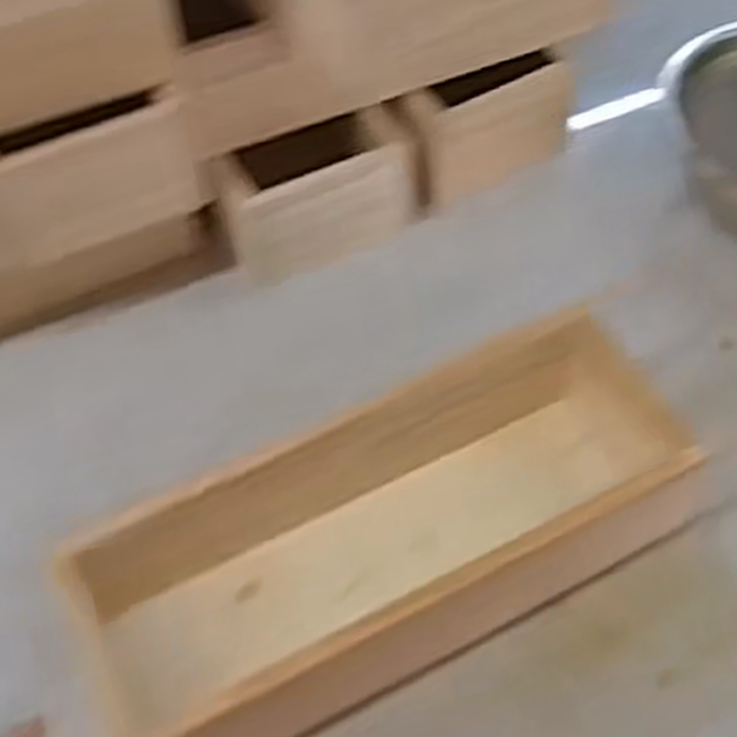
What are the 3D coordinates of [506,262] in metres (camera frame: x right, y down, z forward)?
(0.077, -0.059, 0.622)

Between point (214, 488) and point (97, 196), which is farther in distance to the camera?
point (97, 196)

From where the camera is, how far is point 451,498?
568mm

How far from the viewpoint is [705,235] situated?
627mm

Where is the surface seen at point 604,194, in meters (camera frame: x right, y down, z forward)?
(0.133, -0.098, 0.625)

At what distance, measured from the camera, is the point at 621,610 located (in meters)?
0.504

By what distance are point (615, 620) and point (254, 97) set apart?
32.3 cm

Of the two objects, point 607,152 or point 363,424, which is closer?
point 363,424

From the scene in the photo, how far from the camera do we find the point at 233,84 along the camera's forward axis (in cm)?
58.7

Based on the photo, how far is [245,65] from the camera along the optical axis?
0.584 meters

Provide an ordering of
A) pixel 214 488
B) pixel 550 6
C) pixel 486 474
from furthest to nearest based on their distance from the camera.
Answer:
pixel 550 6 → pixel 486 474 → pixel 214 488

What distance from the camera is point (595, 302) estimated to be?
606 millimetres

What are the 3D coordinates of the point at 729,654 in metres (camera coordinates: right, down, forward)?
(0.161, 0.127, 0.484)

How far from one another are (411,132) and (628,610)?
30.1 centimetres

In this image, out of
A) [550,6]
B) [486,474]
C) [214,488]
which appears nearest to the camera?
[214,488]

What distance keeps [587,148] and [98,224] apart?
26.8 cm

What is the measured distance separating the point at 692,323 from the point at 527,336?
14.2 cm

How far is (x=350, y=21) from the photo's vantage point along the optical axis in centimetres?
54.9

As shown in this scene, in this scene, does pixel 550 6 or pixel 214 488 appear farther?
pixel 550 6

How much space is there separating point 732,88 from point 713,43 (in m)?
0.032

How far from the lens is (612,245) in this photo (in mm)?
617

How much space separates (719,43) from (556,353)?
0.276 meters

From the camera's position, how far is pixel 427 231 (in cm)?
63.8
